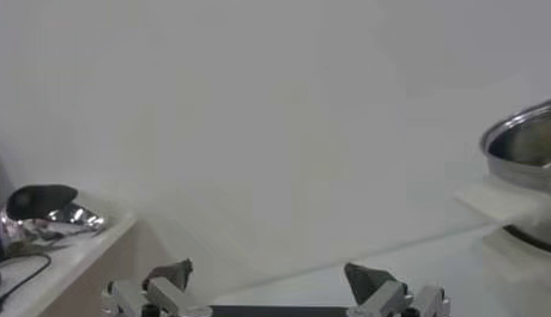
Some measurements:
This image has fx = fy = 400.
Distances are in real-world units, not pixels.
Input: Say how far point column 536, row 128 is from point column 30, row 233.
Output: 76.7 cm
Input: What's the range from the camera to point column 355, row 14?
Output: 63.6 cm
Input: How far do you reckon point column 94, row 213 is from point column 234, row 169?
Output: 25.6 cm
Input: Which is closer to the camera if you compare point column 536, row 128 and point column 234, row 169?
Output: point column 536, row 128
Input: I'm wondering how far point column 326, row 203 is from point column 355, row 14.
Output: 31.6 cm
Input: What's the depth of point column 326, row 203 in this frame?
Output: 70.2 cm
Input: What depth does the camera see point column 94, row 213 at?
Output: 66.5 cm
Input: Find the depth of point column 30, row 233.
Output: 65.6 cm
